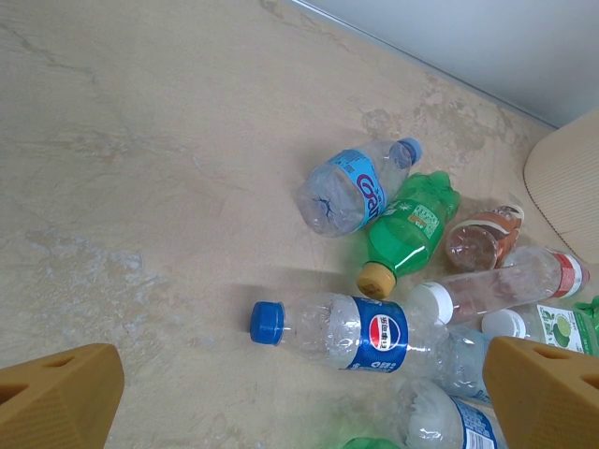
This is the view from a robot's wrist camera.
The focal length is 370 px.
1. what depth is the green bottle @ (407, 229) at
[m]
0.326 meters
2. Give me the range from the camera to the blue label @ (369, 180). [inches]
13.1 inches
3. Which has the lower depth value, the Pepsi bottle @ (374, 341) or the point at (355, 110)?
the Pepsi bottle @ (374, 341)
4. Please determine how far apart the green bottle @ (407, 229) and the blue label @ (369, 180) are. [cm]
5.6 centimeters
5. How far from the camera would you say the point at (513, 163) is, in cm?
58.4 centimeters
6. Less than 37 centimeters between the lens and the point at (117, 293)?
yes
